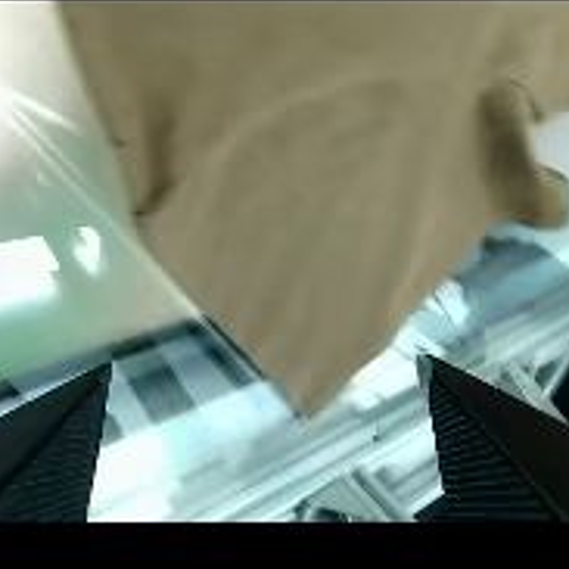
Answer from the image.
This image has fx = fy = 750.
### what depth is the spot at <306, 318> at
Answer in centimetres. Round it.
33 centimetres, roughly.

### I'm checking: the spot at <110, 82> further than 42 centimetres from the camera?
No.

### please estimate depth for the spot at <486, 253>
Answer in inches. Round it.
Estimated at 18 inches.

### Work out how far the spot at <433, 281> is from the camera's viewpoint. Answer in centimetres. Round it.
I'd estimate 39 centimetres.

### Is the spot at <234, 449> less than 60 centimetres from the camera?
Yes.

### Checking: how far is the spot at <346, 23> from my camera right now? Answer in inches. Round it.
The spot at <346, 23> sits about 9 inches away.

